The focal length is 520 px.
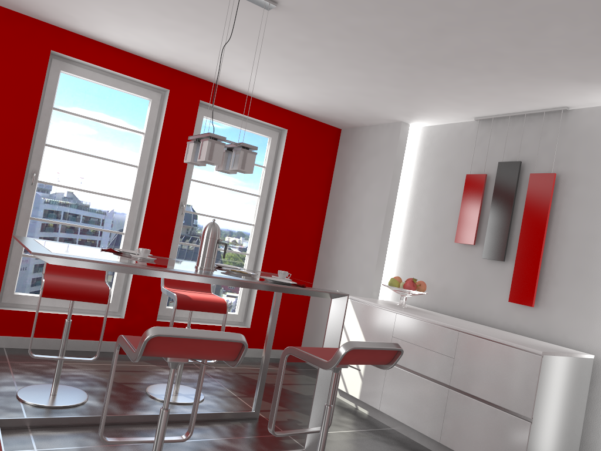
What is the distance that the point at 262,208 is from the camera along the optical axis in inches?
216

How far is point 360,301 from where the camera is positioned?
442 centimetres

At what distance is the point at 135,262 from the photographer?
250 centimetres

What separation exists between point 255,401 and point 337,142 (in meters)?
3.19

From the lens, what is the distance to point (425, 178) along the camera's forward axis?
16.3 ft

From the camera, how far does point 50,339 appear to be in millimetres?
4307

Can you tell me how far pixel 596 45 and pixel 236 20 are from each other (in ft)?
7.04

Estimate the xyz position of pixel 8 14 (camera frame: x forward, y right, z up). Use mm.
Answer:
(3997, -2242, 1616)

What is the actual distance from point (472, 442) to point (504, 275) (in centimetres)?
137

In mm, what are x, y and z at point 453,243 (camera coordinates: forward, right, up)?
(4563, 1340, -157)

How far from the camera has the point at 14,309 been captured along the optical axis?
4203 millimetres

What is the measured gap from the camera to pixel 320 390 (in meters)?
3.07

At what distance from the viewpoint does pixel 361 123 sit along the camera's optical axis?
17.8ft

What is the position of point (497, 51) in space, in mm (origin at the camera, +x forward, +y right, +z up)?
(3155, 1194, 1051)

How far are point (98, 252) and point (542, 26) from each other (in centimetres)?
261

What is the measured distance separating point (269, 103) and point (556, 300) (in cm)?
321

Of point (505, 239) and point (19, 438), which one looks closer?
point (19, 438)

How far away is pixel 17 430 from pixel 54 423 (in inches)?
7.3

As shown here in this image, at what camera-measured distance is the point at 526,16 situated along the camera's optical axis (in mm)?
2677

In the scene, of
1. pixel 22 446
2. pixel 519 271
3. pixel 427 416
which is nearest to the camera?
pixel 22 446

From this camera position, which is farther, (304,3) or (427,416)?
(427,416)

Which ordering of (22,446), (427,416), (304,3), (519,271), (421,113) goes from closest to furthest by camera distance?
(22,446)
(304,3)
(427,416)
(519,271)
(421,113)

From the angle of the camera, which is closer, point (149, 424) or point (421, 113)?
point (149, 424)
